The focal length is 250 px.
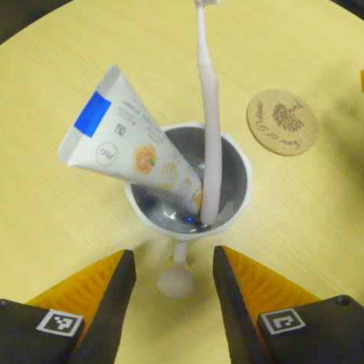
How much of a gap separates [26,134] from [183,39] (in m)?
0.284

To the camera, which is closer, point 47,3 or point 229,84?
point 229,84

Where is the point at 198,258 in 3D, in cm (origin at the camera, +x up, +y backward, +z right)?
(-8.9, -23.7, 1.7)

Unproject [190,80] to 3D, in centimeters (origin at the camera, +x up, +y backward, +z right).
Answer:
(15.0, -29.1, 1.3)

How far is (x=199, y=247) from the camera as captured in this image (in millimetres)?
240

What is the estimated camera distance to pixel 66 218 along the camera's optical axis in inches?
9.88

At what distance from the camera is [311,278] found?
229 mm

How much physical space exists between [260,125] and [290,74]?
12.8 cm

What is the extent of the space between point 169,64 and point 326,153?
252mm

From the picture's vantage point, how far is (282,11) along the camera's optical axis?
34.5cm

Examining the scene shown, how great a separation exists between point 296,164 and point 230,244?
0.420ft

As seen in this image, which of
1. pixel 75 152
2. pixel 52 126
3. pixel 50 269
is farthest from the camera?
pixel 52 126

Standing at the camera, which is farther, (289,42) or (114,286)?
(289,42)

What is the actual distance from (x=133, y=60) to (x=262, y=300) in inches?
13.77

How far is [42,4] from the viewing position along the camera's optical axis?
31.9cm

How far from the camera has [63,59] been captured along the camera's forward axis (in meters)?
0.306

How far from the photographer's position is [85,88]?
29.2 centimetres

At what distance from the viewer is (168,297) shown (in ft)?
0.746

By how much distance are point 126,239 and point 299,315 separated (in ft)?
0.665

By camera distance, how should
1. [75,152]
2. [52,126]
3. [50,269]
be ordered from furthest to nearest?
1. [52,126]
2. [50,269]
3. [75,152]

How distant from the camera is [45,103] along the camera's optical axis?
0.286 metres

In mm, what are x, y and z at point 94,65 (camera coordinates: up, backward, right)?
(193, -302, -130)
